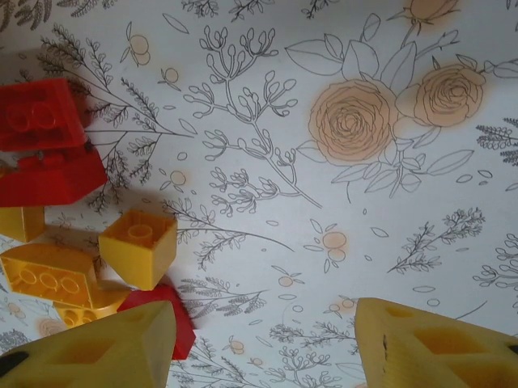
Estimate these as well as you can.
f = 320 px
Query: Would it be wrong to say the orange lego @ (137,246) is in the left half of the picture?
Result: no
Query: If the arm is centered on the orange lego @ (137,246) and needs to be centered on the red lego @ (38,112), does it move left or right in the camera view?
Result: left
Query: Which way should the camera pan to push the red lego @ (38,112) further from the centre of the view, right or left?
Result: right
